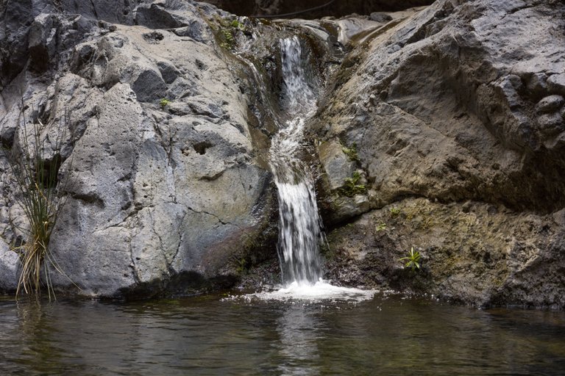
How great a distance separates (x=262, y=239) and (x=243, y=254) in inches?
11.6

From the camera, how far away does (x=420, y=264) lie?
6.00 meters

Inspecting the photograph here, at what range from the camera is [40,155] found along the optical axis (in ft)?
22.7

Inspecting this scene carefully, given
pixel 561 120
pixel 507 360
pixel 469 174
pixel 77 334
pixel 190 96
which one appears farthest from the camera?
pixel 190 96

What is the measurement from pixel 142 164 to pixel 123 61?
173 cm

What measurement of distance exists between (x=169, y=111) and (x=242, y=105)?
124 centimetres

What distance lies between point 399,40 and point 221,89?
2627mm

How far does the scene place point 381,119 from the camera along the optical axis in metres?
7.09

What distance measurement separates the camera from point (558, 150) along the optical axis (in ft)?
16.3

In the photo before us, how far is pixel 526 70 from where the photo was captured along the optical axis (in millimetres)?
5195

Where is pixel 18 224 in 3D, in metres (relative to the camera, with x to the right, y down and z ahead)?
(-3.11, 0.43, 6.54)

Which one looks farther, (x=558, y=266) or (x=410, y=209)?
(x=410, y=209)

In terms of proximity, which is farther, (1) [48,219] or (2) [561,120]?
(1) [48,219]

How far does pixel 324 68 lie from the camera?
9.89 meters

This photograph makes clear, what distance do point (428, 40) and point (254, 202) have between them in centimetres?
292

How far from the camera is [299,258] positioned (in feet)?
21.3

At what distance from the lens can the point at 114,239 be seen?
19.2 feet

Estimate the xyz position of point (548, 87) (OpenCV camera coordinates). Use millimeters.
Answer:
(2389, -909, 4988)

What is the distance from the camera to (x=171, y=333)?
4.14 meters

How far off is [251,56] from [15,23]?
12.8ft

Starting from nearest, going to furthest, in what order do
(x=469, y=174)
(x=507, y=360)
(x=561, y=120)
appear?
1. (x=507, y=360)
2. (x=561, y=120)
3. (x=469, y=174)

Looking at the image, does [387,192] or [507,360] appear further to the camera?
[387,192]

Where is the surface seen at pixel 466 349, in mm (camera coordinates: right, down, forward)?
(1181, 1043, 3572)
